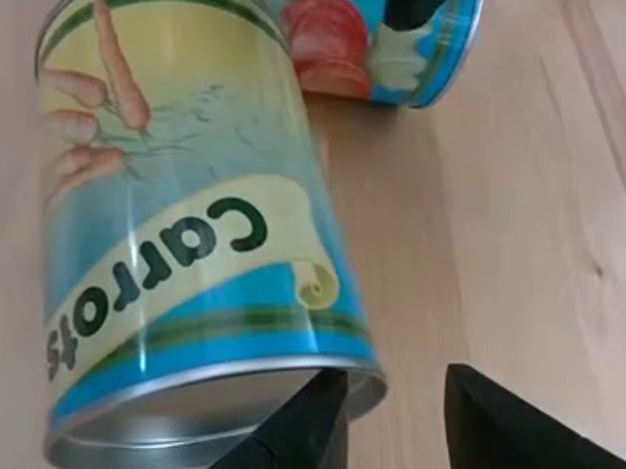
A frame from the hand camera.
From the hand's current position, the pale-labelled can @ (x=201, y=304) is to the left.
